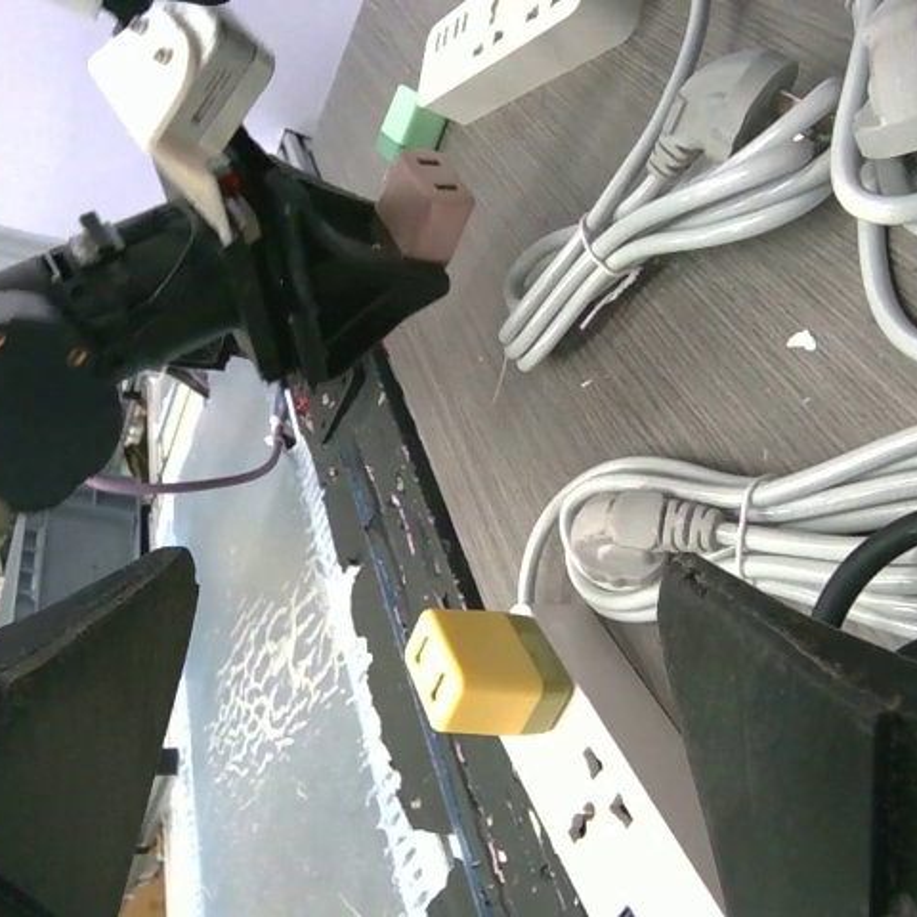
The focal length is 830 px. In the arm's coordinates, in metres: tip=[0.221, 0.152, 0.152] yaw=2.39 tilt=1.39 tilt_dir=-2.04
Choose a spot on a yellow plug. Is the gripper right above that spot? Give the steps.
Yellow plug: at (490, 677)
Going straight down, the gripper lands at: (881, 635)
Error right in the picture ~ -0.098 m
Error up in the picture ~ -0.004 m
Picture right, in the arm's axes = (cos(yaw), sin(yaw)) = (cos(2.39), sin(2.39)) = (-0.731, 0.683)
Picture up, in the arm's axes = (-sin(yaw), cos(yaw)) = (-0.683, -0.731)
Move = error right * picture right + error up * picture up = -0.098 * (-0.731, 0.683) + (-0.004) * (-0.683, -0.731) = (0.074, -0.064) m
Target = tip + move = (0.221, 0.152) + (0.074, -0.064) = (0.295, 0.088) m
Distance to move = sqrt(0.074**2 + (-0.064)**2) = 0.098 m
Lined up (within 0.02 m)? 0.098 >= 0.02, so no
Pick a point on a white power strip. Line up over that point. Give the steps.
White power strip: at (505, 42)
Going straight down, the gripper lands at: (881, 635)
Error right in the picture ~ -0.108 m
Error up in the picture ~ 0.297 m
Picture right, in the arm's axes = (cos(yaw), sin(yaw)) = (cos(2.39), sin(2.39)) = (-0.731, 0.683)
Picture up, in the arm's axes = (-sin(yaw), cos(yaw)) = (-0.683, -0.731)
Move = error right * picture right + error up * picture up = -0.108 * (-0.731, 0.683) + 0.297 * (-0.683, -0.731) = (-0.124, -0.291) m
Target = tip + move = (0.221, 0.152) + (-0.124, -0.291) = (0.097, -0.139) m
Distance to move = sqrt((-0.124)**2 + (-0.291)**2) = 0.316 m
Already lined up (within 0.02 m)? 0.316 >= 0.02, so no
